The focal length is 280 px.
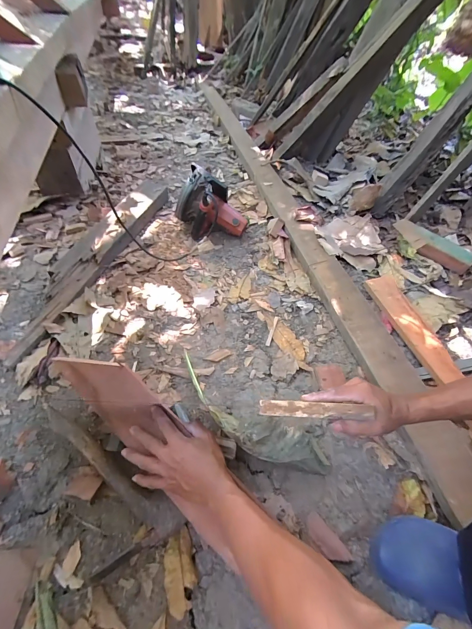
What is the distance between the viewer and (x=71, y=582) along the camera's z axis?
1.384ft

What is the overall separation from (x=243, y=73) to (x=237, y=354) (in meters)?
2.315

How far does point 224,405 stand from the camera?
61.3 centimetres

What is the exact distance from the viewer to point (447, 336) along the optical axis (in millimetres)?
766

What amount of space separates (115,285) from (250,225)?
0.534 meters

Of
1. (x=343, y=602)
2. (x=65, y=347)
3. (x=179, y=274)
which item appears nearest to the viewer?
(x=343, y=602)

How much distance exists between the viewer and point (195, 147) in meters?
1.478

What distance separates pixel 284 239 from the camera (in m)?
0.937

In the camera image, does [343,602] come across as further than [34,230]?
No

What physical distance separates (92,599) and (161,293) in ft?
2.025

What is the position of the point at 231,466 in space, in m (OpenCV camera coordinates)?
(-0.009, 0.290, 0.540)

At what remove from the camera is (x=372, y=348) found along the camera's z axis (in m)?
0.659

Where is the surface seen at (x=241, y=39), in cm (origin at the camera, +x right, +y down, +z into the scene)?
(4.2, -208.4, 214.5)

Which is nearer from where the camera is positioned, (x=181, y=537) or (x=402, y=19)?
(x=181, y=537)

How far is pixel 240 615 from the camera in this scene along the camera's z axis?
41.3 centimetres

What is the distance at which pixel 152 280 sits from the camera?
32.55 inches

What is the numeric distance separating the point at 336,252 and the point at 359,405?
0.621m

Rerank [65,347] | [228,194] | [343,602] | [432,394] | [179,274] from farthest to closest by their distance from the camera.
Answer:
[228,194] > [179,274] > [65,347] > [432,394] > [343,602]

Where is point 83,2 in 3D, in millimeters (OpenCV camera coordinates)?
(-884, -1815, 1643)

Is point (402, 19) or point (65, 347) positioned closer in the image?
point (65, 347)

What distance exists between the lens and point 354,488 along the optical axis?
0.533 meters

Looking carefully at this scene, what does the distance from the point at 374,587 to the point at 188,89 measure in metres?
2.637

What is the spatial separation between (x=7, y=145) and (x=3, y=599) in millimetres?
693
